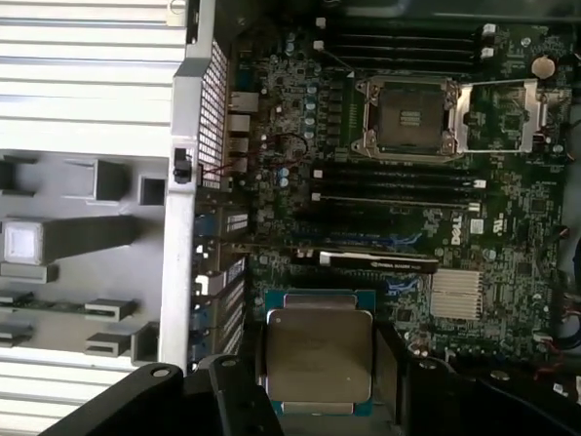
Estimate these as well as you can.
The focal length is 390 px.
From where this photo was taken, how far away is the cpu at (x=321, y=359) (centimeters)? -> roughly 15.6 cm
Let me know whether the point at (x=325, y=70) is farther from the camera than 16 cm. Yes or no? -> yes
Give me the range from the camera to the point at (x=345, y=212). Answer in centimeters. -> roughly 36.0 cm
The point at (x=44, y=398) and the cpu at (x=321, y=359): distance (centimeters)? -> roughly 40.8 cm
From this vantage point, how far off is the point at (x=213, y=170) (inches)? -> roughly 12.0 in
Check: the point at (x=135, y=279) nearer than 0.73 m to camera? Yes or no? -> yes
